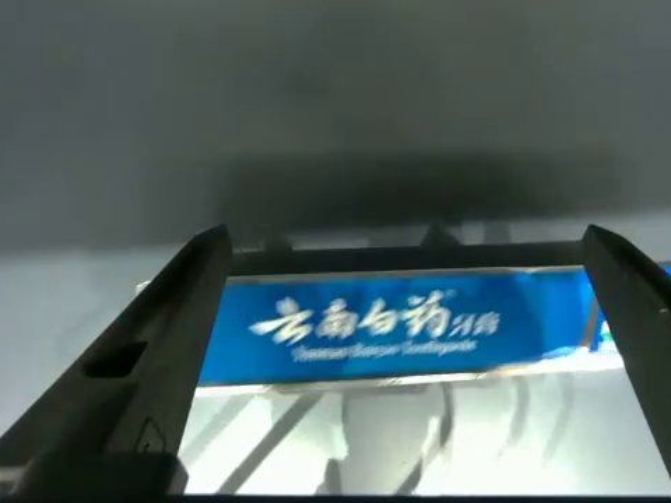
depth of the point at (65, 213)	20.8 cm
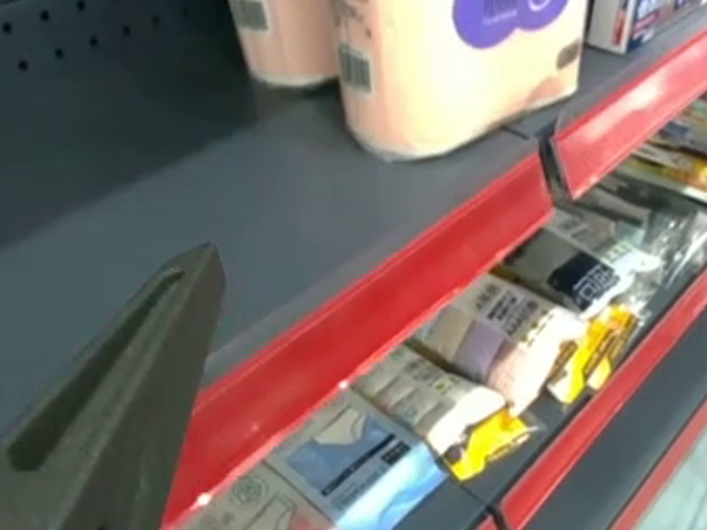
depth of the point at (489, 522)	67.2 cm
